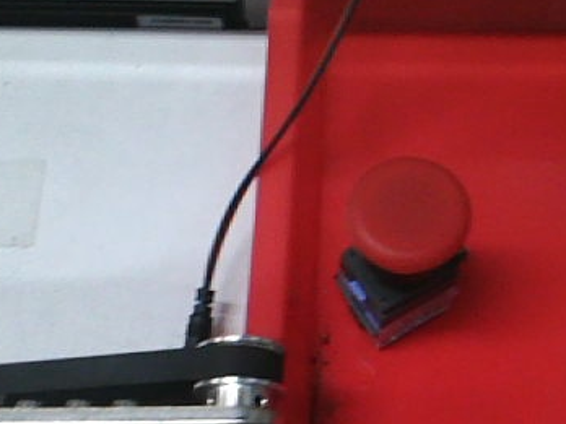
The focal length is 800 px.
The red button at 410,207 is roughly thirty-six millimetres across.
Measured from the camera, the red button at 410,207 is two hundred thirty-nine millimetres away.
